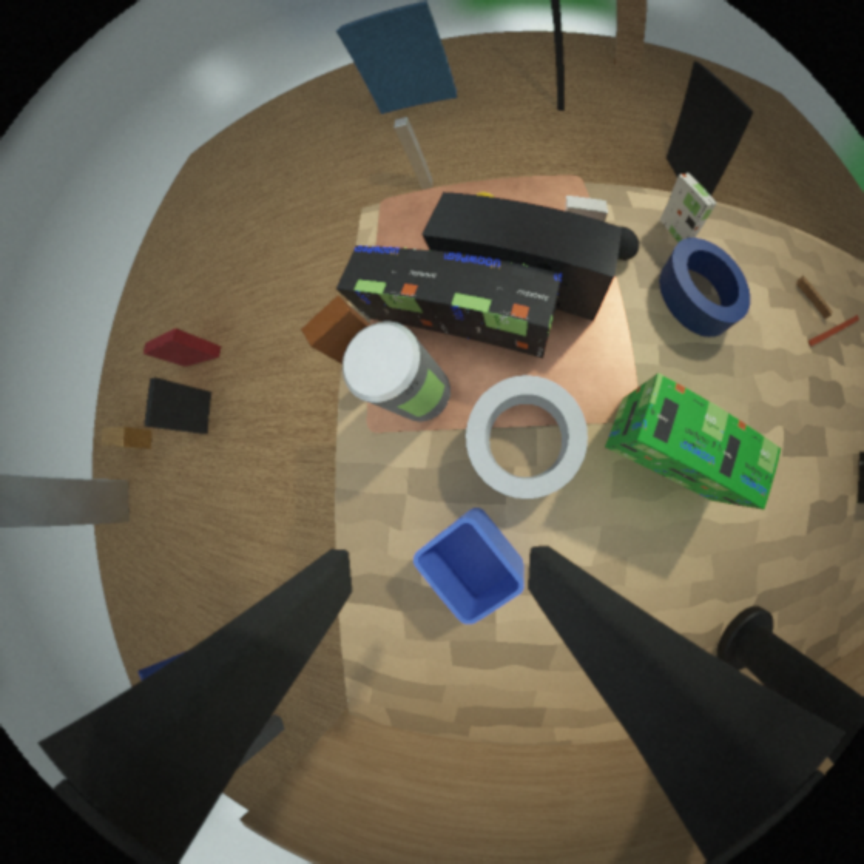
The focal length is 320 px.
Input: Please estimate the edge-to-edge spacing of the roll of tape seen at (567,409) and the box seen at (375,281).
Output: 34 mm
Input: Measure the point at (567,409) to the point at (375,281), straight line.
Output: 220 mm
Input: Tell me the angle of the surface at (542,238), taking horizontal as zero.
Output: 0°
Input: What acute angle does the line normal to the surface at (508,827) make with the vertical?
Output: 90°
